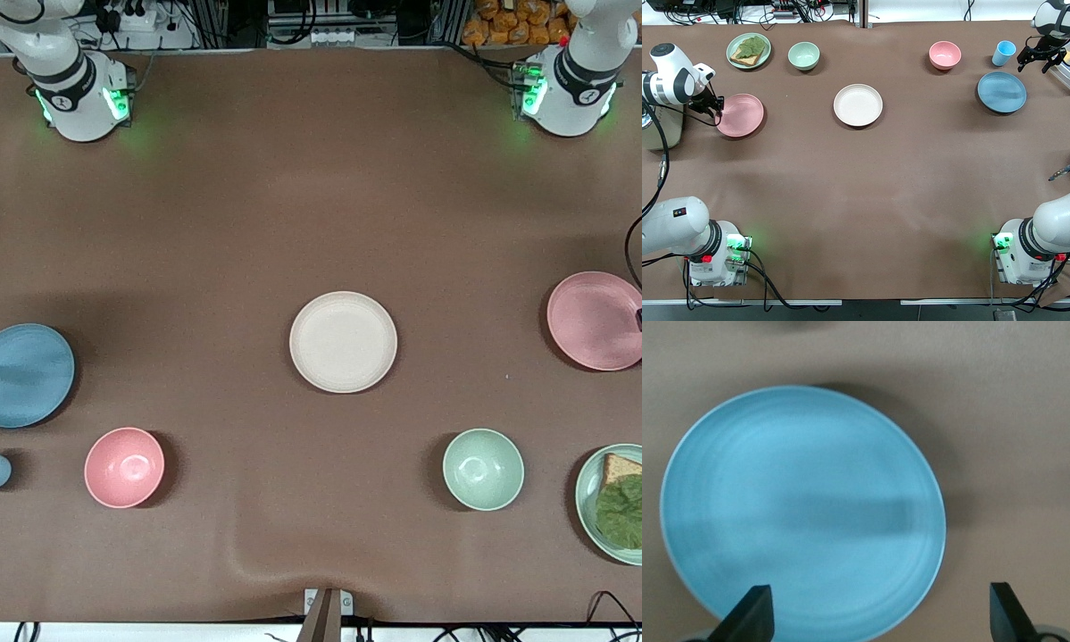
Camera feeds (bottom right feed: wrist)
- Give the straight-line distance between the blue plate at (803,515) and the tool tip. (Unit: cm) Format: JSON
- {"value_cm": 13.6}
